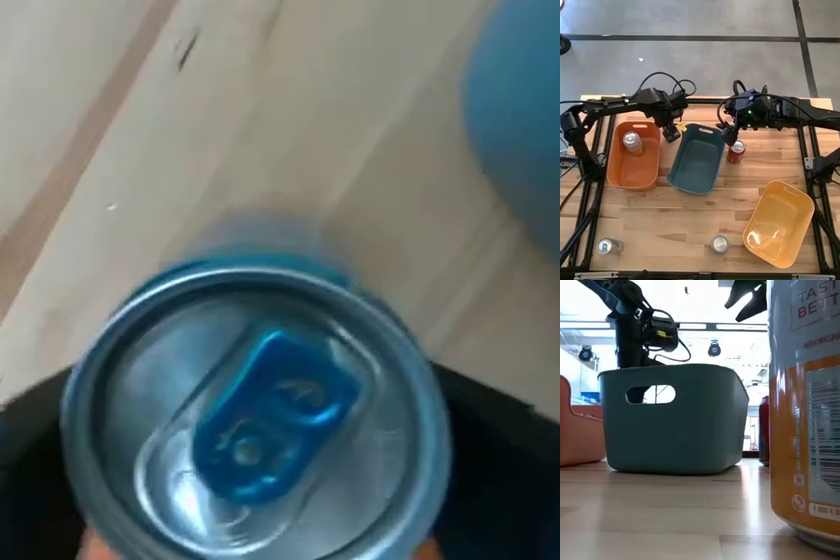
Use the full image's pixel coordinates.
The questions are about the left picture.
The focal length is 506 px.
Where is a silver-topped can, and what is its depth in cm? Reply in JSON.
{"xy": [254, 411], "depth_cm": 6.6}
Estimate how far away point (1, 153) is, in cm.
19.9
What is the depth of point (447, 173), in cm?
17.9
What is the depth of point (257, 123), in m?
0.184
